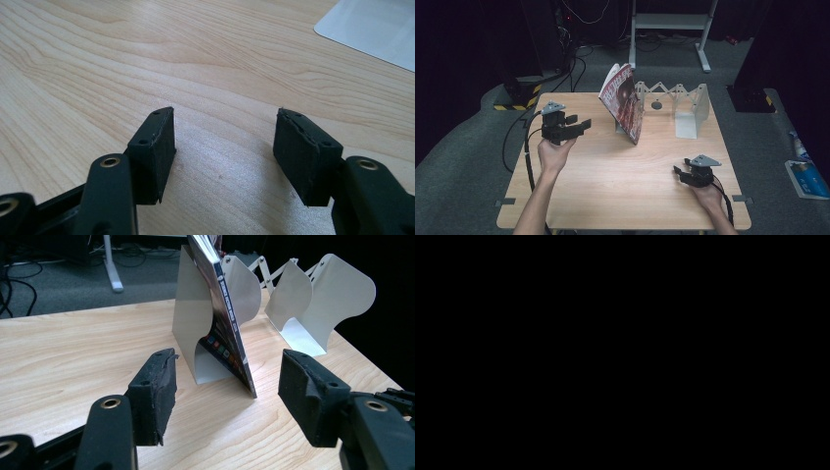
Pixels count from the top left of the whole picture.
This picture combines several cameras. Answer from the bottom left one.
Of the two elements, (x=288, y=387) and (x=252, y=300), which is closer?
(x=288, y=387)

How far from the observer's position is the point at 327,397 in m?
0.069

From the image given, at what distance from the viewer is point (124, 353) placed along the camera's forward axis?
37.3 cm

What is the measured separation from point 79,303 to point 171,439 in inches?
54.08

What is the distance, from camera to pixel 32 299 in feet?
4.218

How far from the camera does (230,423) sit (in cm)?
32.9

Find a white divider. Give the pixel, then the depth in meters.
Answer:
[188,313], 0.331 meters

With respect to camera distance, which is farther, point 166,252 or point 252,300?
point 166,252

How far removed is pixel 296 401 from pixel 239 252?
103.87 inches

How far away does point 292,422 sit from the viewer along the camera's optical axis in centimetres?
35.3

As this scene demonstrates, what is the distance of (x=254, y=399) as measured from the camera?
0.367 metres

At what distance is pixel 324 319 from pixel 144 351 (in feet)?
1.329

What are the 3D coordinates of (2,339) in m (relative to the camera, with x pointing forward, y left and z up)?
(0.339, 0.330, 0.022)

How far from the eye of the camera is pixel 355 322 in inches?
46.56

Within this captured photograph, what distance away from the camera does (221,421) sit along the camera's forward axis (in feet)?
1.074

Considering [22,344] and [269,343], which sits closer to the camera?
[22,344]

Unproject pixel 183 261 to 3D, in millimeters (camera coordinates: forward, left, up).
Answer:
(316, 36, 137)

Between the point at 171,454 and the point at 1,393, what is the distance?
9.64 inches
